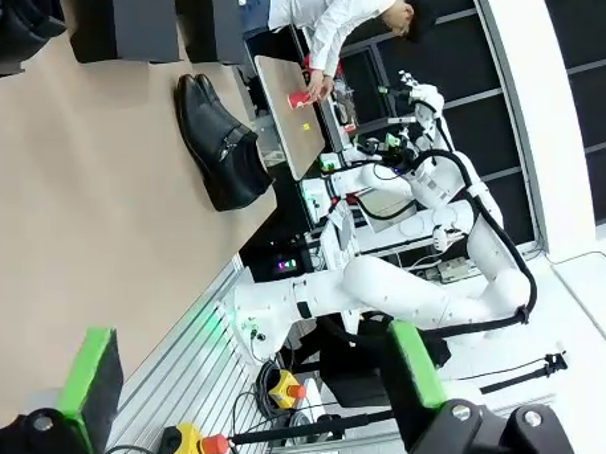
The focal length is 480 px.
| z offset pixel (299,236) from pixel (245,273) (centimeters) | 101.7 |
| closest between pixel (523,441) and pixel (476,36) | pixel (523,441) |
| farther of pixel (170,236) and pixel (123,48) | pixel (170,236) |
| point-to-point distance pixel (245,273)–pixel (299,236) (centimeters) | 102.9 |
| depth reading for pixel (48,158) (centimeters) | 47.4 |
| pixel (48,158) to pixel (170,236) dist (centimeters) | 26.1 |
